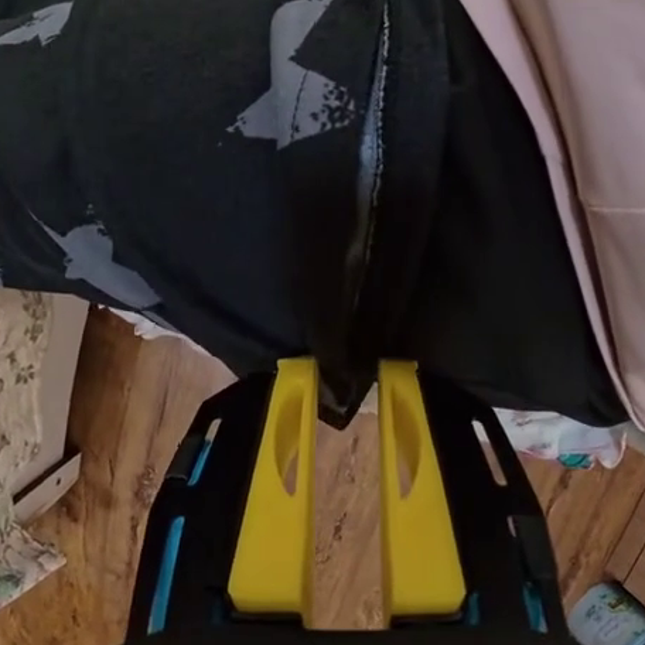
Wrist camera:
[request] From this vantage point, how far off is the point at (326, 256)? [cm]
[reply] ~10.5cm
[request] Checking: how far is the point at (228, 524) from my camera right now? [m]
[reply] ~0.071m
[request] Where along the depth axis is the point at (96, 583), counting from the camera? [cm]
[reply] ~76.1cm
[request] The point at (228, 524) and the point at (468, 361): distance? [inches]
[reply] ~3.8in
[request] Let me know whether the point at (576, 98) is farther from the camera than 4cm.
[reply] Yes
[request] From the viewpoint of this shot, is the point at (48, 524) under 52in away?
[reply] Yes
